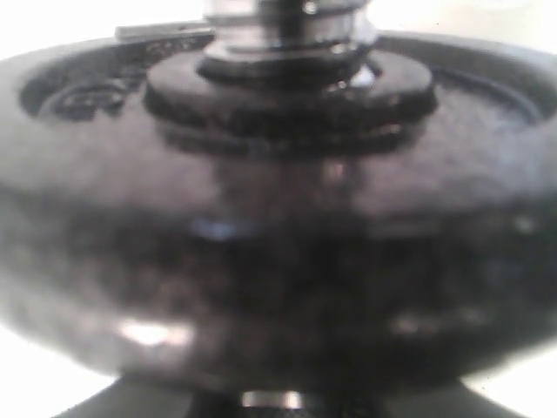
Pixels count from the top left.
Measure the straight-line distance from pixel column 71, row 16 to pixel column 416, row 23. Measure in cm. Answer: 15.0
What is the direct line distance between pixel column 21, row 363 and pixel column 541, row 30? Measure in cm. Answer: 29.0
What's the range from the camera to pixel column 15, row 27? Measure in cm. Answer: 18.9
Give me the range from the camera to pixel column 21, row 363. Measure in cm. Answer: 21.4
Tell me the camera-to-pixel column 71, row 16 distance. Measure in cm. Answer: 18.5
